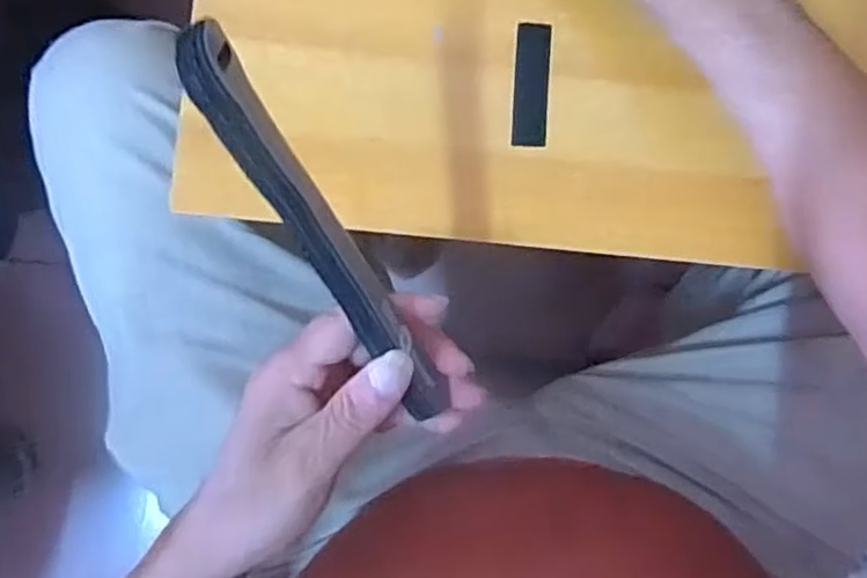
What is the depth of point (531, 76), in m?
0.398
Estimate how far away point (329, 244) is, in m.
0.275
